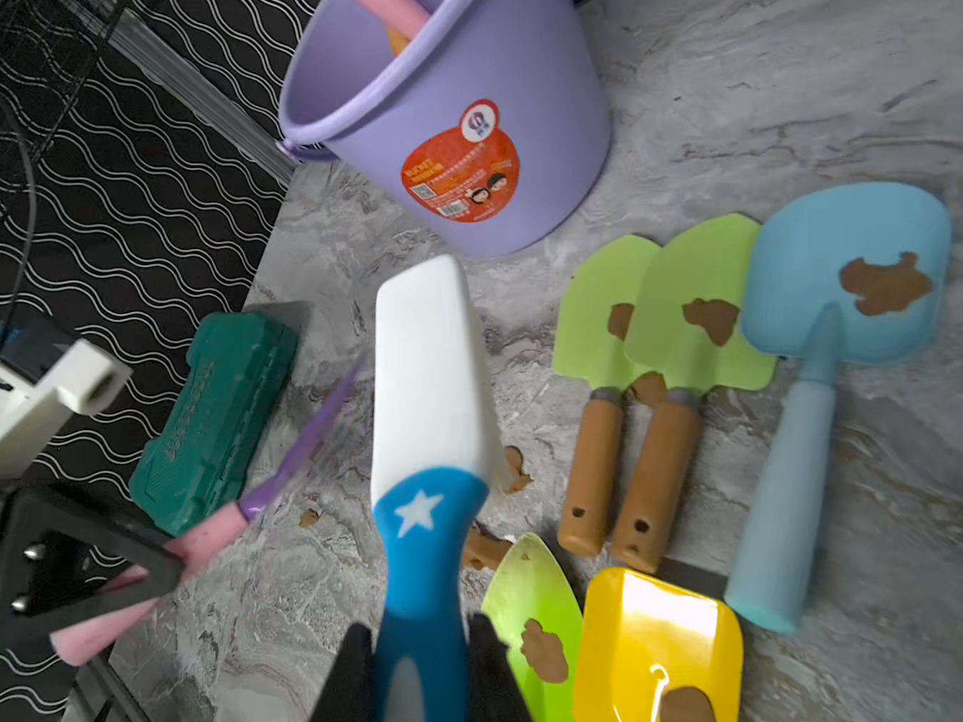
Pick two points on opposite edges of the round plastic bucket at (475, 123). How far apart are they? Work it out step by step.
Actual size ≈ 23.4 cm
Opposite edges: (280, 105), (607, 105)
Size in the image = 607 − 280 = 327 px
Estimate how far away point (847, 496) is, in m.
0.21
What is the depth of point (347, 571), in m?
0.38
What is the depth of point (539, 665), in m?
0.27
